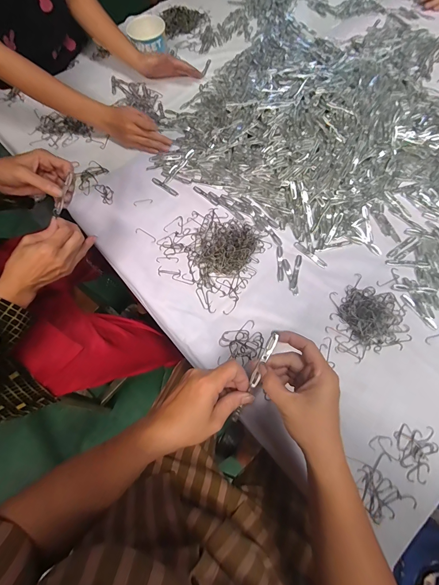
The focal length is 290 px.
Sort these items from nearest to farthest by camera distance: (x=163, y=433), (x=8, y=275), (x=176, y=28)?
(x=163, y=433) < (x=8, y=275) < (x=176, y=28)

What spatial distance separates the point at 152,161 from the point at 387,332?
0.558m

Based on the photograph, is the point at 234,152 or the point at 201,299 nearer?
the point at 201,299

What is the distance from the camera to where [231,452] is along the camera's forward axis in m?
1.082

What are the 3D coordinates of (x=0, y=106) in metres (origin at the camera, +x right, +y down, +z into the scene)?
(-0.549, -0.465, 0.725)

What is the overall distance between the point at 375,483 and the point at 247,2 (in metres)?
1.187

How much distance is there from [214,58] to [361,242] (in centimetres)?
63.0

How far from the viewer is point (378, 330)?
460mm

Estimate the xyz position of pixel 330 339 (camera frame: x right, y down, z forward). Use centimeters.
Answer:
(17.7, 7.5, 46.9)

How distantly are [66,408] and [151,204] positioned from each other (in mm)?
983

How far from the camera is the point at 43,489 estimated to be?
12.14 inches

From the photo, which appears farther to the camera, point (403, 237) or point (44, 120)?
point (44, 120)

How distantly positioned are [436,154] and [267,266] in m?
0.428

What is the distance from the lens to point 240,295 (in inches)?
19.81

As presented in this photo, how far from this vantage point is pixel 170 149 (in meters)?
0.628

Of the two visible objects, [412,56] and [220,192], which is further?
[412,56]

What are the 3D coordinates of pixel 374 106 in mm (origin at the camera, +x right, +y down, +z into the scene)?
(303, -365, 569)

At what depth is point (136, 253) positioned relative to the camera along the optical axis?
545 millimetres

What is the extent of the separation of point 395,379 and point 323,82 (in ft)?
1.898

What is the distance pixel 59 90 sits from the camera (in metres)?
0.579

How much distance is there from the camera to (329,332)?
0.472 metres

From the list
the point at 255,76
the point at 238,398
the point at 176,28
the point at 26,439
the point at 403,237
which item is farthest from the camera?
the point at 26,439

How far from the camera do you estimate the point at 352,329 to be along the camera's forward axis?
0.472 metres
